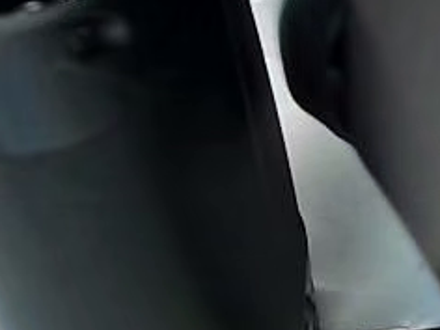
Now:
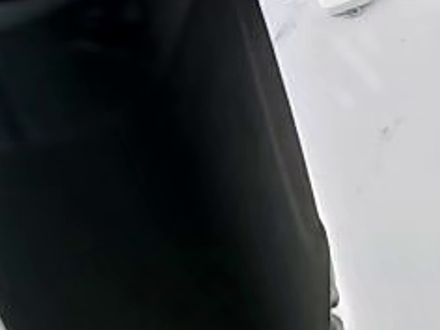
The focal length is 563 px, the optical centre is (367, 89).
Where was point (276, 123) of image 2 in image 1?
on the gripper
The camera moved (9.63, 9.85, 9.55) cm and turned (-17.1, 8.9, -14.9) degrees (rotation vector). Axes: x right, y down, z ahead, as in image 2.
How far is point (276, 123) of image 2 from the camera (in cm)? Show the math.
Match in image 1: it moves with the camera, so can't triangulate
Depth: about 6.9 cm
